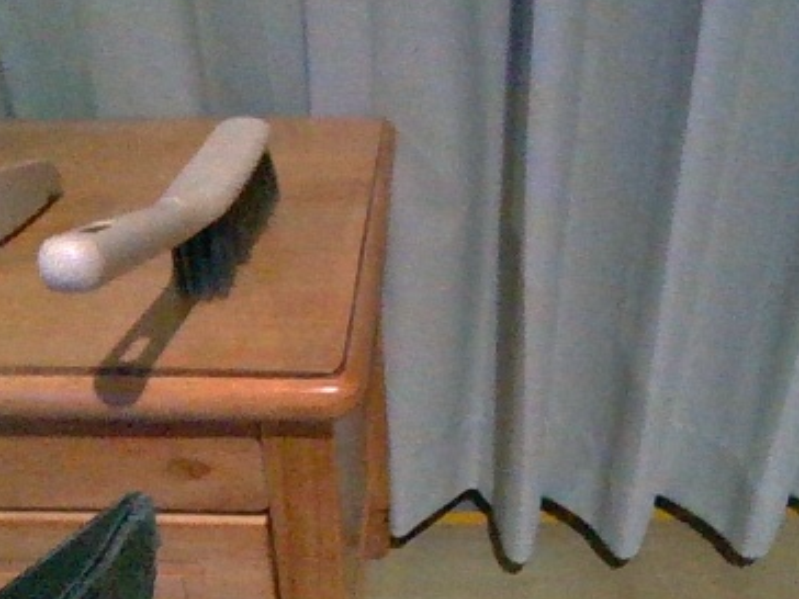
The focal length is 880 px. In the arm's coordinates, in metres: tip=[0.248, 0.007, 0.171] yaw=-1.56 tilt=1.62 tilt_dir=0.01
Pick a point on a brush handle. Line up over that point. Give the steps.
Brush handle: at (95, 253)
Where the gripper would land: below the picture
Gap right in the picture ~ -0.138 m
Gap up in the picture ~ 0.221 m
Picture right, in the arm's axes = (cos(yaw), sin(yaw)) = (cos(-1.56), sin(-1.56)) = (0.011, -1.000)
Picture up, in the arm's axes = (-sin(yaw), cos(yaw)) = (1.000, 0.011)
Move = gap right * picture right + gap up * picture up = -0.138 * (0.011, -1.000) + 0.221 * (1.000, 0.011) = (0.219, 0.140) m
Goal = tip + move = (0.248, 0.007) + (0.219, 0.140) = (0.467, 0.147) m
Distance to move = sqrt(0.219**2 + 0.140**2) = 0.260 m
Lined up before moving (within 0.02 m)? 0.260 >= 0.02, so no
